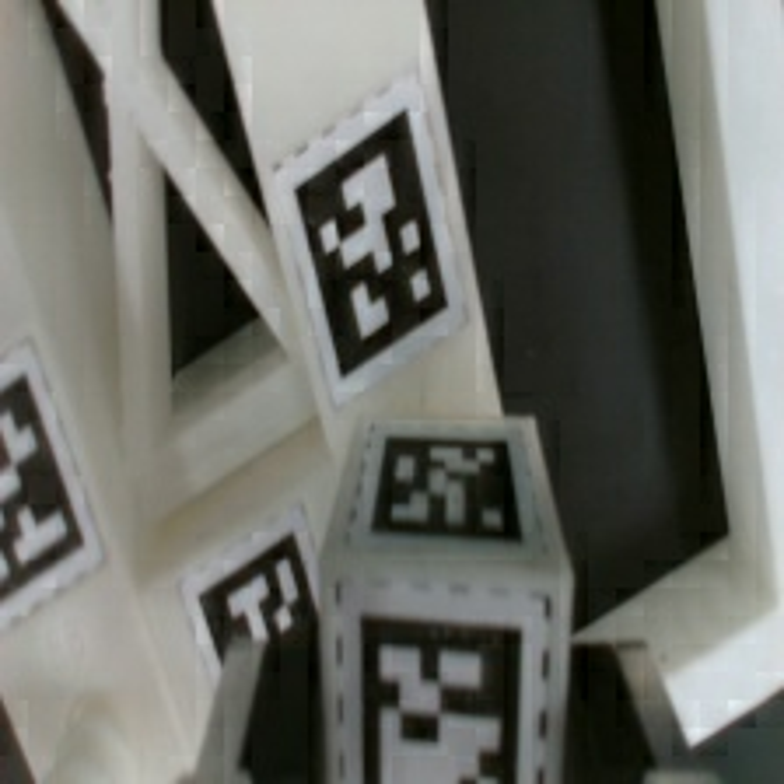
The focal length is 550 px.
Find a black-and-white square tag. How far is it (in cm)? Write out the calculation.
Position in the image: (372, 257)
Edge pixels: (295, 259), (445, 225)
Apparent size = √((445 - 295)² + (259 - 225)²) = 154 px
Physical size ≈ 3.7 cm
Distance = focal length × physical size / apparent size = 550 × 3.7 / 154 = 13.2 cm
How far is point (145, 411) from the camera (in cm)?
15.7
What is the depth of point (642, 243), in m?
0.194
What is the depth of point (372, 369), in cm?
14.0
